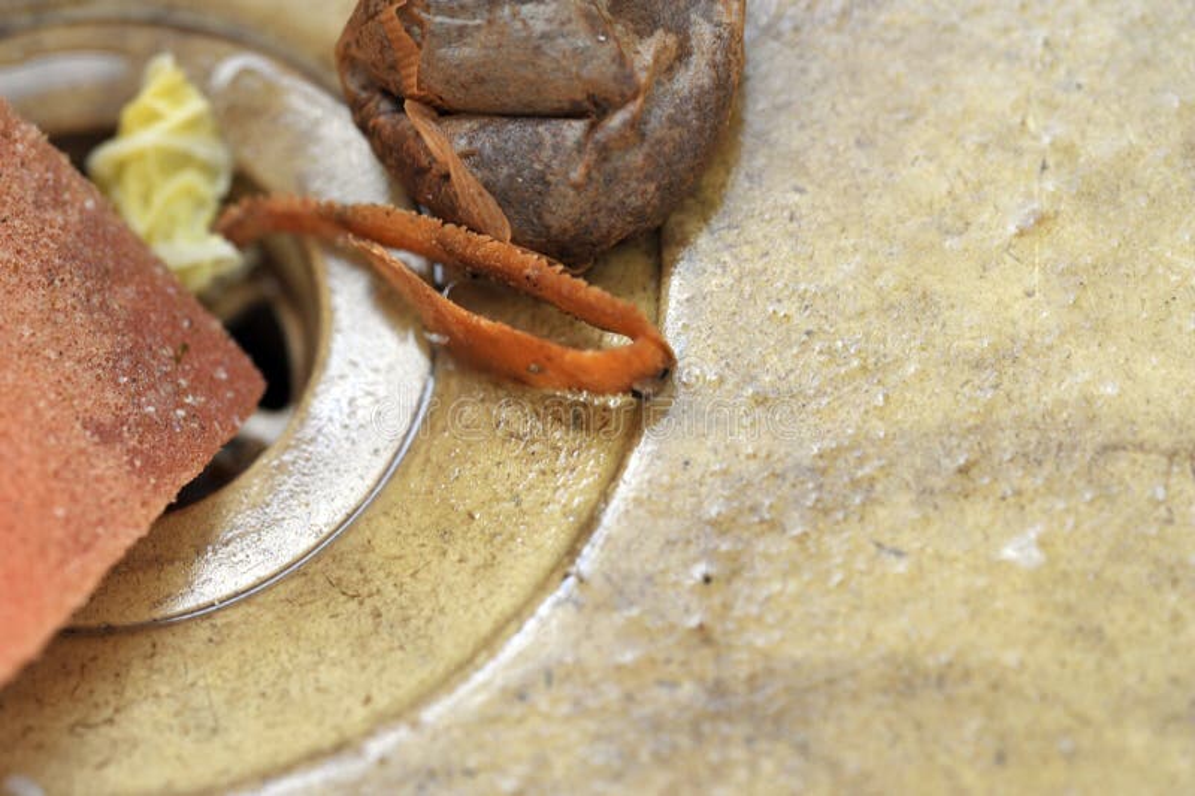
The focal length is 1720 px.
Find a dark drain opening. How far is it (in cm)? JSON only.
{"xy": [269, 408], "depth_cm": 16.9}
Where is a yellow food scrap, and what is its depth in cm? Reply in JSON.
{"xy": [171, 173], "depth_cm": 15.8}
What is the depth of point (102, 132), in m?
0.16
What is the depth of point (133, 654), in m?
0.13
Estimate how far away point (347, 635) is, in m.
0.13
